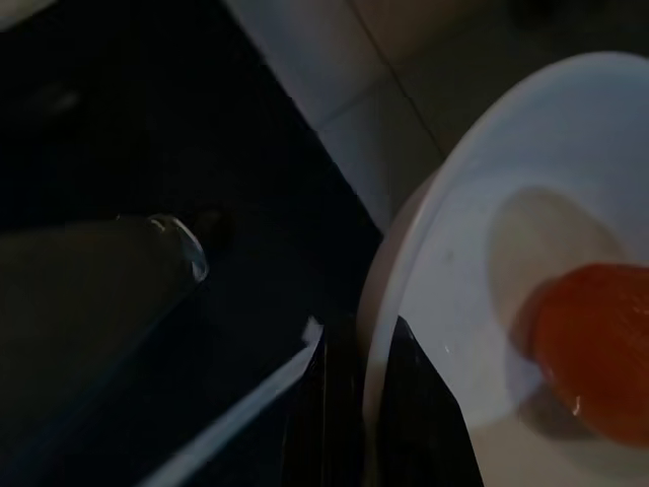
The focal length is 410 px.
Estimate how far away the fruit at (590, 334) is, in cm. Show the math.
True size ~ 4.8 cm
Edges: (590, 265), (590, 426)
Size in pixels = 426 - 265 = 161 px
Distance = focal length * true size / size in pixels = 410 * 4.8 / 161 = 12.2 cm
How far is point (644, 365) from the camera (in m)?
0.112
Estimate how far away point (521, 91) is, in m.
0.081
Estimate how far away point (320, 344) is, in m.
0.083
